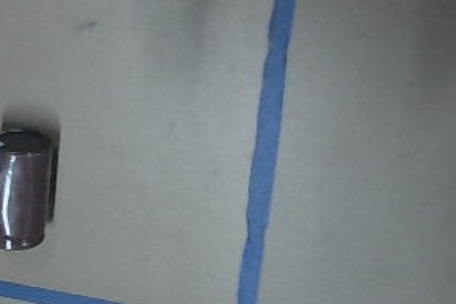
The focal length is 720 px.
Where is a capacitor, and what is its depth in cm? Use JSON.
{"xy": [21, 154], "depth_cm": 32.7}
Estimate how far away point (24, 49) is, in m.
0.34
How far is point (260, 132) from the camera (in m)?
0.32
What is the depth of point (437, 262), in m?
0.33
